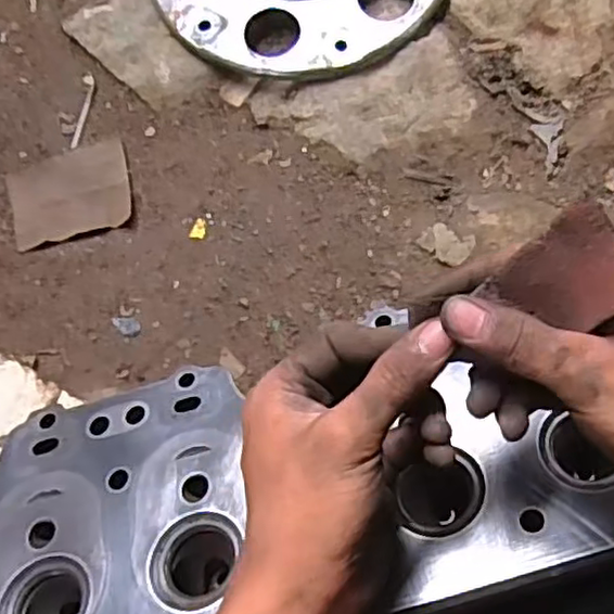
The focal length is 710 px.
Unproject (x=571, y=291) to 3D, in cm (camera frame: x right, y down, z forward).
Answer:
(10.5, -0.6, 27.1)

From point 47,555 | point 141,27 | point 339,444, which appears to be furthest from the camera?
point 141,27

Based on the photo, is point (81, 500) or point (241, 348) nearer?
point (81, 500)

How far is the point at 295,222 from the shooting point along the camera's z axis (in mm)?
574

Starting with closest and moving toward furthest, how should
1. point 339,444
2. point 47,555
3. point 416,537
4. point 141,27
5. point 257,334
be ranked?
point 339,444
point 416,537
point 47,555
point 257,334
point 141,27

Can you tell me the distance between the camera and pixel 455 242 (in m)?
0.534

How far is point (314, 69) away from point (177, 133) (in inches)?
4.88

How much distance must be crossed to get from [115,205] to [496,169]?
1.004ft

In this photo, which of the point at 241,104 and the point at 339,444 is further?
the point at 241,104

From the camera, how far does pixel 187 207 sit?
1.937 feet

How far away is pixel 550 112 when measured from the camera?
0.566 metres

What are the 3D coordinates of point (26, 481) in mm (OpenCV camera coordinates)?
(-159, 101, 429)

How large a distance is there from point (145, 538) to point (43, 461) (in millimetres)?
89

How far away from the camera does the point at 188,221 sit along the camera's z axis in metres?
0.586

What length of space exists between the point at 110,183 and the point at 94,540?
0.309 meters

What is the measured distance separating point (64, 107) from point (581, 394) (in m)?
0.523

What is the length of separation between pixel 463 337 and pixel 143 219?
37.9cm

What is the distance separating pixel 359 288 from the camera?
1.799 feet

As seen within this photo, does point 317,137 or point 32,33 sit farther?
point 32,33

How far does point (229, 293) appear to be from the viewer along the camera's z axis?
56.5 centimetres

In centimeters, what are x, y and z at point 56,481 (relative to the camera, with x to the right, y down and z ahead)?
(-14.1, 10.0, 42.3)

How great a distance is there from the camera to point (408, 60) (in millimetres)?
588

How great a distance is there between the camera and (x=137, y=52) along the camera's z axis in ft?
2.026
